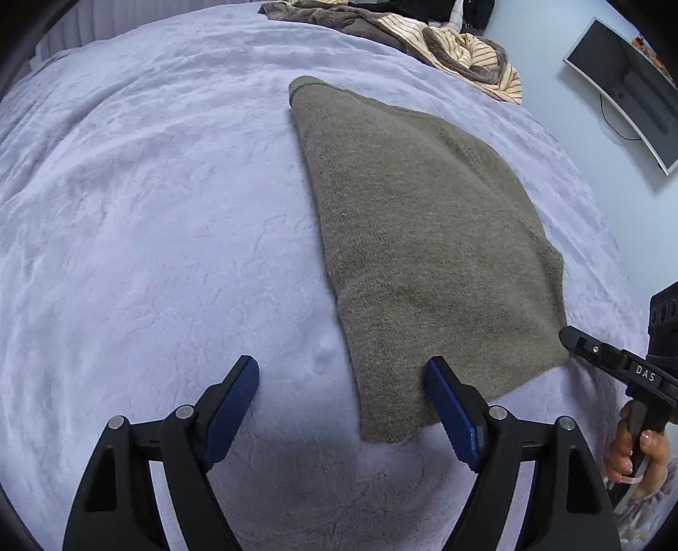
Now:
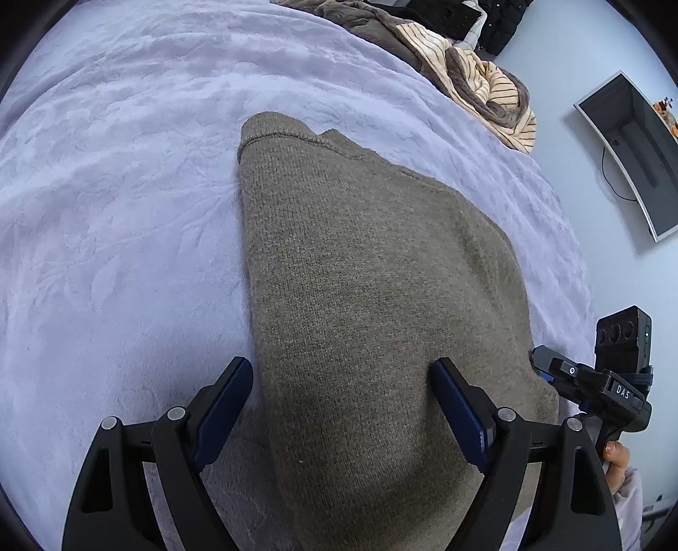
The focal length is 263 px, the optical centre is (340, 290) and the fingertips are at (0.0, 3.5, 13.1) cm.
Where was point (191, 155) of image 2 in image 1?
[250, 113]
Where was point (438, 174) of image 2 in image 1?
[423, 110]
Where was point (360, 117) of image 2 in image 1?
[358, 84]
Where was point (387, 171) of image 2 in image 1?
[386, 109]
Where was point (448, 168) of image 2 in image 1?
[431, 109]
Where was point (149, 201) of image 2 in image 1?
[226, 137]
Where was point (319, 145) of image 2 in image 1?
[340, 92]
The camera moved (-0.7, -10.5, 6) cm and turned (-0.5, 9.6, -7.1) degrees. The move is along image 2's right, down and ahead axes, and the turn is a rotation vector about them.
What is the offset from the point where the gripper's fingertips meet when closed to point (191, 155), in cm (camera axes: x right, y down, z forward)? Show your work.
Same point in image 1: (250, 113)
Lens distortion: too large to triangulate
Depth by eye ≈ 13.2 cm
Right of the camera ≈ -9.5 cm
Down from the camera ≈ -8.6 cm
Offset = (right, down, depth) − fingertips = (-9.5, -8.6, 13.2) − (0.0, 3.5, 13.1) = (-9.5, -12.1, 0.1) cm
Is that point where the fingertips would close? no
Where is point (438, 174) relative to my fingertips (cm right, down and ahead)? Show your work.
Same point in image 1: (423, 110)
Lens distortion: too large to triangulate
Depth by eye ≈ 22.3 cm
Right of the camera ≈ 9.4 cm
Down from the camera ≈ -11.1 cm
Offset = (right, down, depth) − fingertips = (9.4, -11.1, 22.3) − (0.0, 3.5, 13.1) = (9.4, -14.6, 9.2) cm
Is that point where the fingertips would close? no
